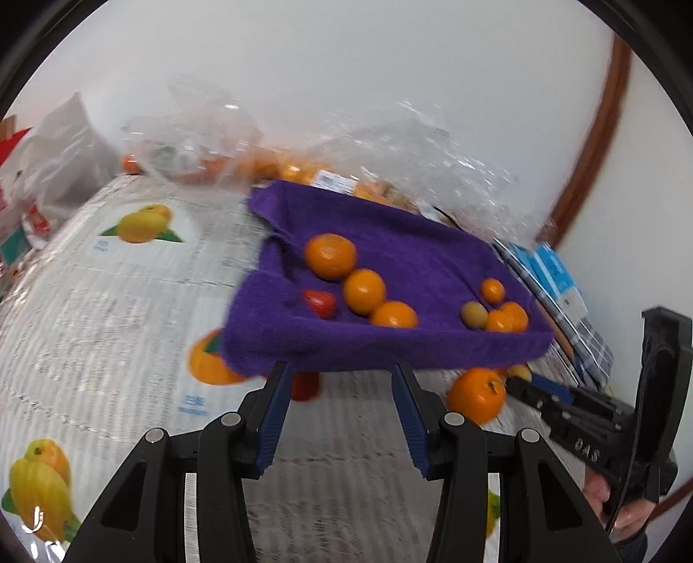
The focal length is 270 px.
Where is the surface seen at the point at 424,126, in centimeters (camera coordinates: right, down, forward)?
(15.1, -32.0, 39.7)

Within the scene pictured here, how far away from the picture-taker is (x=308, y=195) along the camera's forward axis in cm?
28.0

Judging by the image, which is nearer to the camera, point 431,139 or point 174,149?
point 174,149

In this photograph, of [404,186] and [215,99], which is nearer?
[215,99]

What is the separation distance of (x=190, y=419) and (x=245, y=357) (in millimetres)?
46

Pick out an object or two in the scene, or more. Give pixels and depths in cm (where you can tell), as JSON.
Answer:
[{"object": "tablecloth", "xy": [108, 303]}, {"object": "purple towel-lined tray", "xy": [390, 351], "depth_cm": 16.3}]

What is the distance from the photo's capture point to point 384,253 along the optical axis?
0.954 ft

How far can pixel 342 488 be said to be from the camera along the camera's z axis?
4.39 inches

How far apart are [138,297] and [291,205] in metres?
0.181

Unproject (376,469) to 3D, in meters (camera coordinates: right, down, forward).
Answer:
(0.019, 0.093, 0.125)

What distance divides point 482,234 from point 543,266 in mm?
146

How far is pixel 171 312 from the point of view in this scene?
15.1 centimetres

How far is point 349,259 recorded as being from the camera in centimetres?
21.3

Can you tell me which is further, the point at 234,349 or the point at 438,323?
the point at 438,323

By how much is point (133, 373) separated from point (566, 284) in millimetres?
546

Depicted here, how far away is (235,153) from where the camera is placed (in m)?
0.204

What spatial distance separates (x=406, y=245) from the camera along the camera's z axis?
33.3 centimetres

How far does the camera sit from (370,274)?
20.0cm
